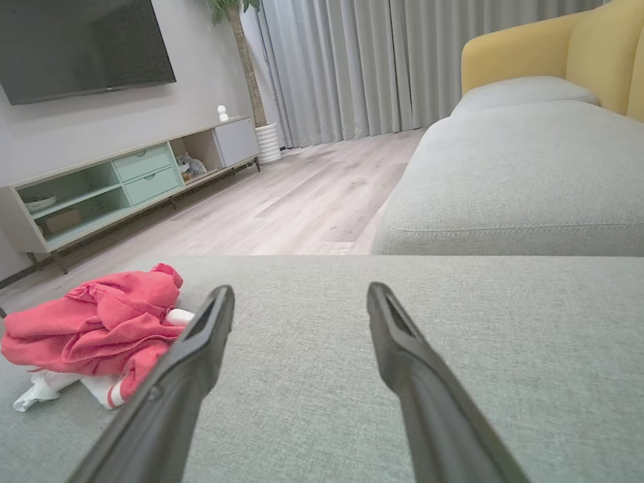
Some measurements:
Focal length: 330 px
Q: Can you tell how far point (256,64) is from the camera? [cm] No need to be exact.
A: 352 cm
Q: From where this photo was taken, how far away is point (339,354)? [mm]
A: 237 mm
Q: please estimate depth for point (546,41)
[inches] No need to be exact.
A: 84 in
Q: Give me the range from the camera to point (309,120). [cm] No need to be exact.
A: 384 cm
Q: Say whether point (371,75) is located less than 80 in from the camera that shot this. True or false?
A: false
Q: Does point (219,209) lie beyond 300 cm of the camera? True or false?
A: false
